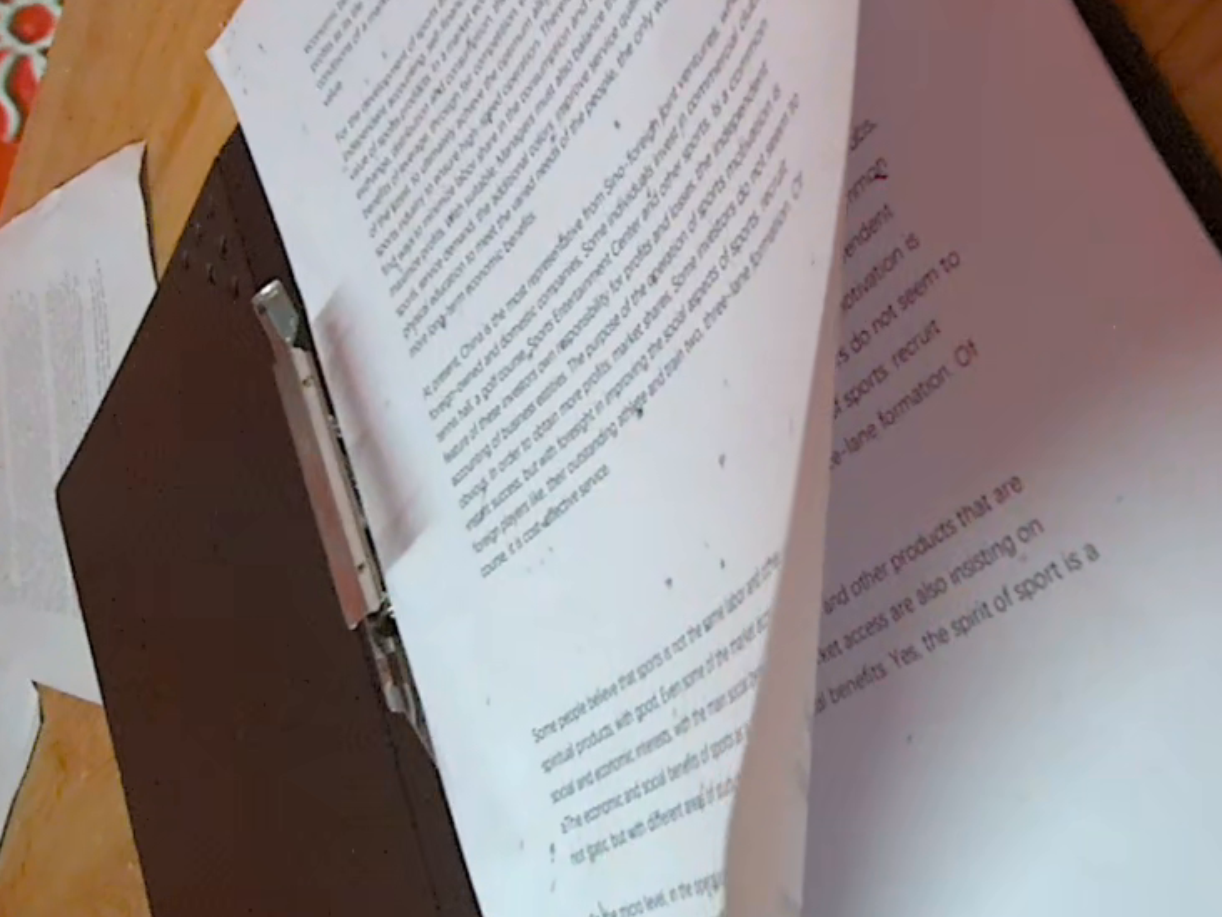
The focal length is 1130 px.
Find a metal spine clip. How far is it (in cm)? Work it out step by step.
Position in the image: (328, 478)
Edges: (272, 281), (395, 712)
Apparent size = sqrt((395 - 272)^2 + (712 - 281)^2) = 448 px
Real size: about 11.6 cm
Depth = focal length * real size / apparent size = 1130 * 11.6 / 448 = 29.3 cm
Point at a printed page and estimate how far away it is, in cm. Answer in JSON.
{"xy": [540, 45], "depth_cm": 24.0}
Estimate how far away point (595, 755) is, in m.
0.240
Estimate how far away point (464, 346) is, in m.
0.267
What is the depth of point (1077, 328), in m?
0.157
